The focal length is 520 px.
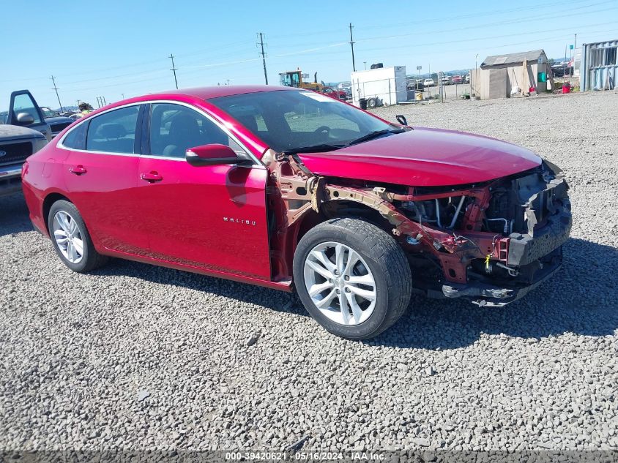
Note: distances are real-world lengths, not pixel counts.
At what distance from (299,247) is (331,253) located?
221mm

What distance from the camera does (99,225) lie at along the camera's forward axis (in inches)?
192

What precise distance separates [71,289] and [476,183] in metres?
3.88

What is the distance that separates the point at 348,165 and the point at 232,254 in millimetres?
1163

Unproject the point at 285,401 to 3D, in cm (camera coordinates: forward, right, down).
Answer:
(299, -14, 98)

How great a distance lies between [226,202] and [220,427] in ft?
5.26

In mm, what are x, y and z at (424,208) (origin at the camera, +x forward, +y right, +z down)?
(3337, 744, -151)

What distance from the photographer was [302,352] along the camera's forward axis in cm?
349

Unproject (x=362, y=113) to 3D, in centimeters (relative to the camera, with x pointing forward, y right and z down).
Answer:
(494, 51, -113)

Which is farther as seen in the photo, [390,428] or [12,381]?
[12,381]

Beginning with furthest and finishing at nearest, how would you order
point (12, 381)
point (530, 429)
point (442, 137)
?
point (442, 137) > point (12, 381) > point (530, 429)

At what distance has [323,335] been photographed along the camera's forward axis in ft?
12.1

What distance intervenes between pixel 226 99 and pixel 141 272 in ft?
6.97

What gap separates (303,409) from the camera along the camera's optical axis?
290cm

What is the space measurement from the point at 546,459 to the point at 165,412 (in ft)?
6.60

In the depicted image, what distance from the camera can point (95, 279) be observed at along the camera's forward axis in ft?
17.2

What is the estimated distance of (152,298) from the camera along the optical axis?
4.61 meters

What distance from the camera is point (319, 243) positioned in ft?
11.3

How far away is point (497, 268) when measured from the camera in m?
3.33

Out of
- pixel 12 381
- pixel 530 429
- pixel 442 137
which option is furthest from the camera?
pixel 442 137

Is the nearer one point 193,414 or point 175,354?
point 193,414

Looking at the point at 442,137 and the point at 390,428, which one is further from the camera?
the point at 442,137

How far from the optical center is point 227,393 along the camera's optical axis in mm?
3110
